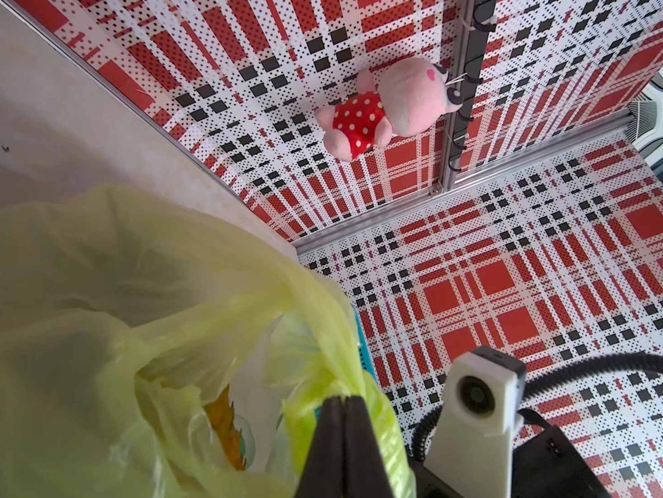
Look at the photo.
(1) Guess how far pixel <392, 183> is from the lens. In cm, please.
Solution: 77.9cm
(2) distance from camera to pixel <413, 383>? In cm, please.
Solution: 75.2cm
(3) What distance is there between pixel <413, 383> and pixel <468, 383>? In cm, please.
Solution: 62.6cm
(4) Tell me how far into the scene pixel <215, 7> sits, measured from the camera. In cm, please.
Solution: 35.1cm
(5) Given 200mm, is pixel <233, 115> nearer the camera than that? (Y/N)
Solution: N
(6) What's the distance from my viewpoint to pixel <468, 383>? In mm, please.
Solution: 183mm
